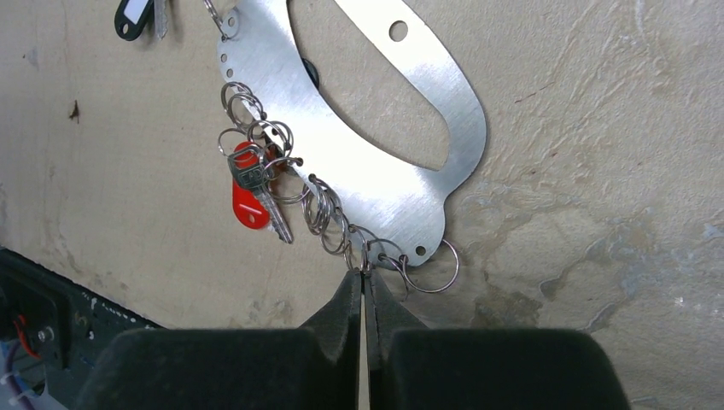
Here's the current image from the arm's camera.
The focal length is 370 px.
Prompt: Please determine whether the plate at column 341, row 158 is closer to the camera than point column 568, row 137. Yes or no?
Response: No.

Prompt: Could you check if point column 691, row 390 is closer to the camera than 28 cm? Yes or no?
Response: Yes.

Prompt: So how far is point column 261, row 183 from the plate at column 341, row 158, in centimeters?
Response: 4.4 cm.

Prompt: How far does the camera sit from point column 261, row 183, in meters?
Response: 0.182 m.

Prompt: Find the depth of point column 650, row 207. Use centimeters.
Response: 12.0 cm.

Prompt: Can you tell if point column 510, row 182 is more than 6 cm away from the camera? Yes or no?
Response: Yes.

